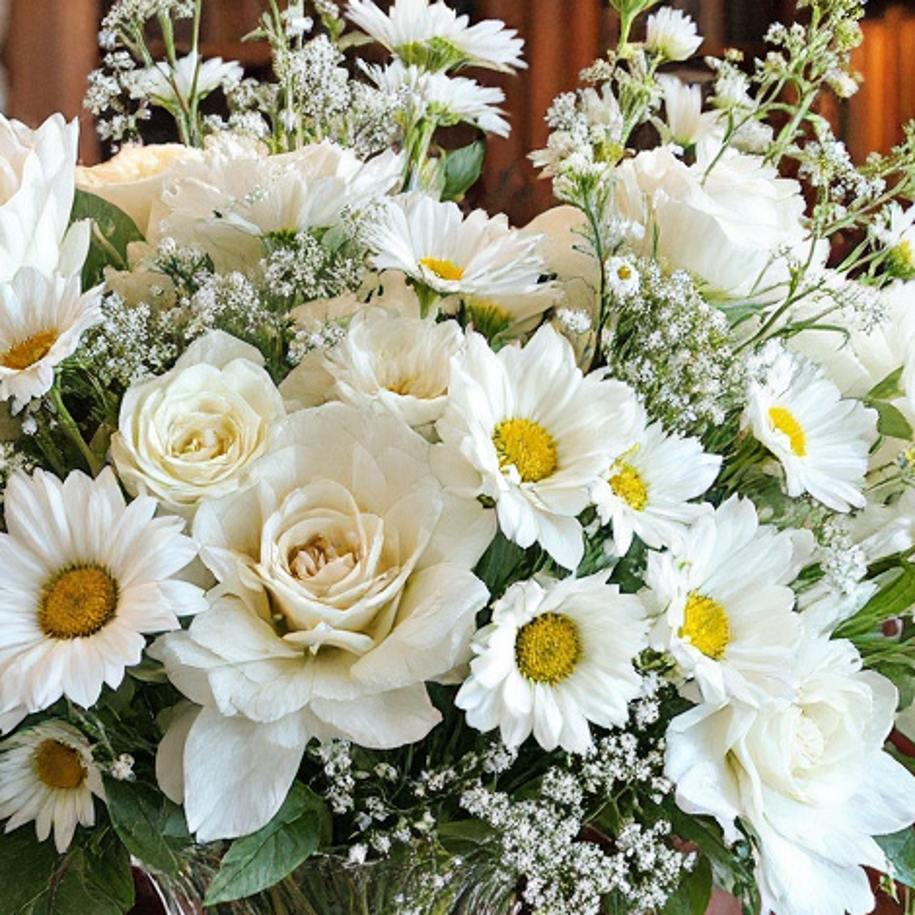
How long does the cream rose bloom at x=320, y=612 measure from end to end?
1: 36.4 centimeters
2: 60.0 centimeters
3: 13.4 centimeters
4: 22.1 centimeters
3
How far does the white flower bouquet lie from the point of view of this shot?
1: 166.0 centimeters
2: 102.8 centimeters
2
